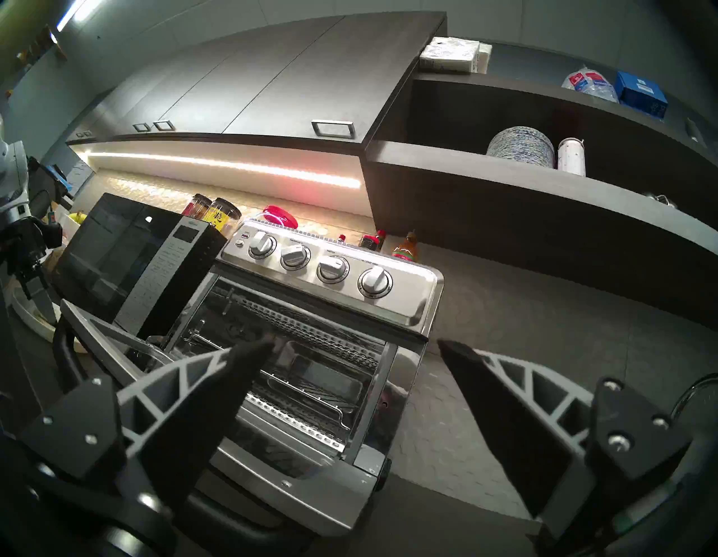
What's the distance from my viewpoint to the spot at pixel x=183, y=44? 2.18 metres
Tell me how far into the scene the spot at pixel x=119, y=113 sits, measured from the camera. 1.19 metres
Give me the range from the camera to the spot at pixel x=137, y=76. 1.52 metres
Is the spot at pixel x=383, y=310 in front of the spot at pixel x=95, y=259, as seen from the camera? yes
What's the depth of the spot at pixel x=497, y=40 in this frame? 1.38 metres
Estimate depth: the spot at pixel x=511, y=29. 1.28 metres
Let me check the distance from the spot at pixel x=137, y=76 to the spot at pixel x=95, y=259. 1.91 metres
